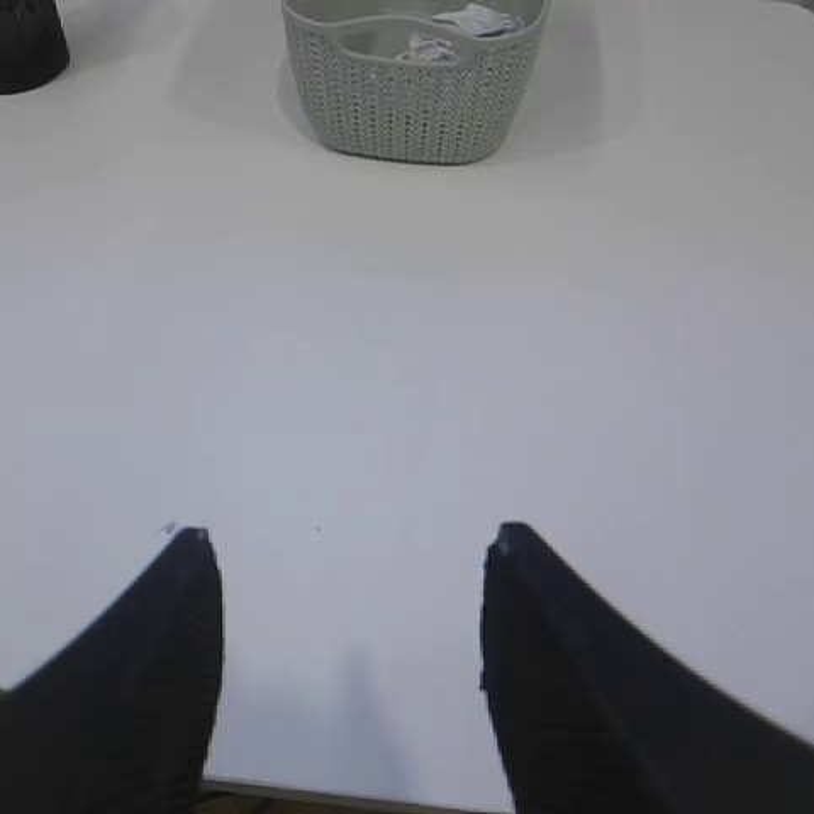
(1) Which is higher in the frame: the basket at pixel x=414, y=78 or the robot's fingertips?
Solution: The basket at pixel x=414, y=78.
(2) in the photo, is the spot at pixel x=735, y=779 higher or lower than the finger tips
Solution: Lower.
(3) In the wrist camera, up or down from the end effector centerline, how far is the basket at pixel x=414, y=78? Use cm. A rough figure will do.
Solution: 3 centimetres up.
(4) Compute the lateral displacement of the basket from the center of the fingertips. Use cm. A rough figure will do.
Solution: 5 centimetres to the right.
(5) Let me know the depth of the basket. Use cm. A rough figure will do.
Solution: 47 centimetres.
